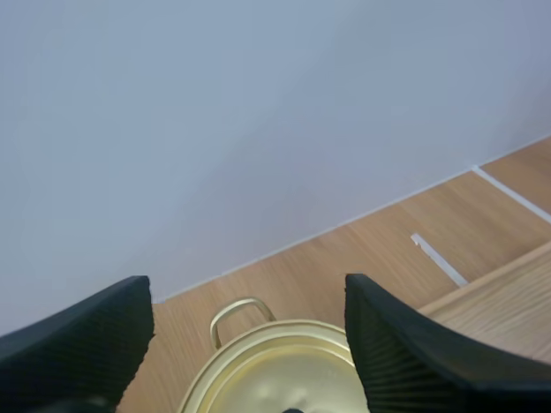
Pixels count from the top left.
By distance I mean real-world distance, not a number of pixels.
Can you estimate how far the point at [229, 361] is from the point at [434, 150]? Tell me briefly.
~35.2 cm
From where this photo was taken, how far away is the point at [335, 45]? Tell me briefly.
Roughly 27.6 cm from the viewpoint.
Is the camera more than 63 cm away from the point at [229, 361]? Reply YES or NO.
NO
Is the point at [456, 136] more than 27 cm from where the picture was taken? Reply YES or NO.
YES
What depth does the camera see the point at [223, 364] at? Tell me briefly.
Roughly 27.1 cm from the viewpoint.
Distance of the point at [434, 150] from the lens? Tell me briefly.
Estimated at 43.6 cm.
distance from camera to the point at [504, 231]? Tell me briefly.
Somewhere near 42.2 cm.
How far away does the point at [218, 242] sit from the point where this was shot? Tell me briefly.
38.0 cm.
